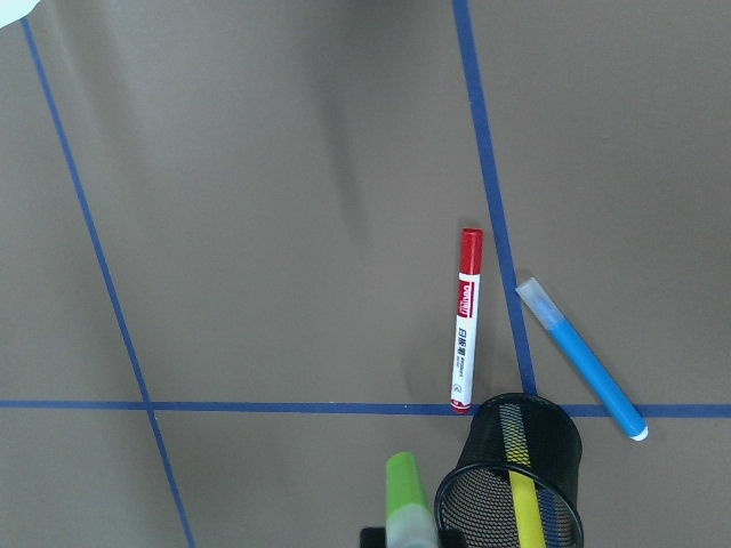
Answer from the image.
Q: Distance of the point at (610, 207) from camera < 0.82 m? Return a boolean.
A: True
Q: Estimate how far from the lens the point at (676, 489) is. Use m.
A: 0.372
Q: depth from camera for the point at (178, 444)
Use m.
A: 0.567
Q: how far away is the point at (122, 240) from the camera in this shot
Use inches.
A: 20.4
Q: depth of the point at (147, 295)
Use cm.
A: 52.4
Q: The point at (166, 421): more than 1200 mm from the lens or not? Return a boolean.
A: False
